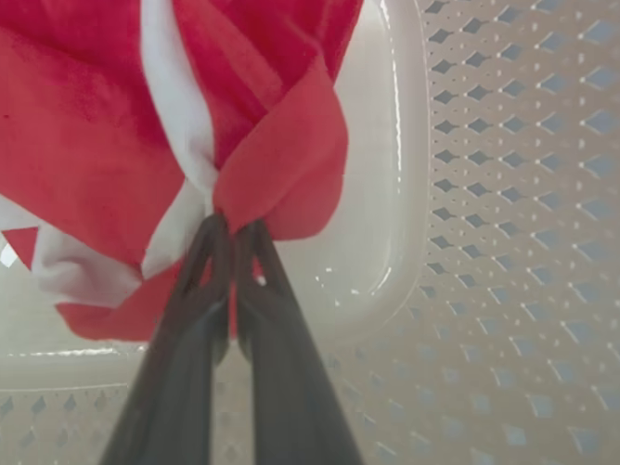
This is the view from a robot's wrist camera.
estimated 3D distance, the spot at (524, 214) to the spot at (458, 245)	3.5 cm.
farther one between the spot at (582, 103) and the spot at (458, 245)	The spot at (458, 245).
farthest of the spot at (516, 442) and the spot at (524, 214)	The spot at (524, 214).
